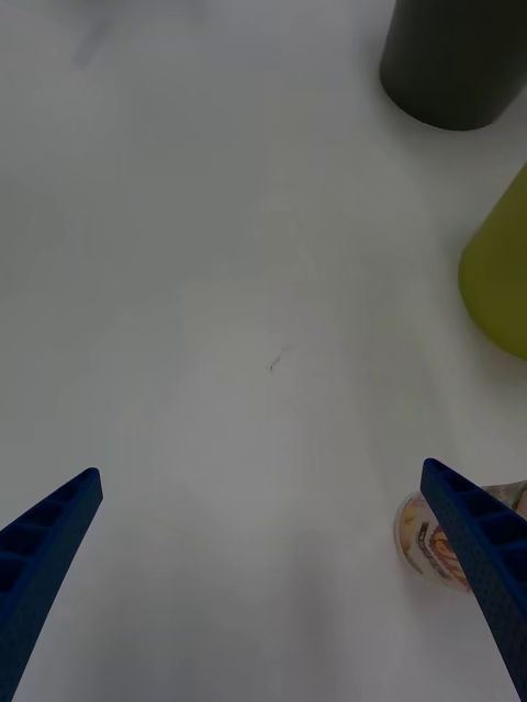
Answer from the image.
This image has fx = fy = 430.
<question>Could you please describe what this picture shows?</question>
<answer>A view from above of a pale, mostly bare surface between two gripper fingers, with a dark rounded object, a yellow-green rounded object and a small item with a printed design along the right side.</answer>
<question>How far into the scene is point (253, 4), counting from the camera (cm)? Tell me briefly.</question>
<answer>About 51.0 cm.</answer>
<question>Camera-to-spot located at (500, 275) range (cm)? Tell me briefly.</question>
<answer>About 34.0 cm.</answer>
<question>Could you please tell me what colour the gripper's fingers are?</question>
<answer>Dark blue</answer>
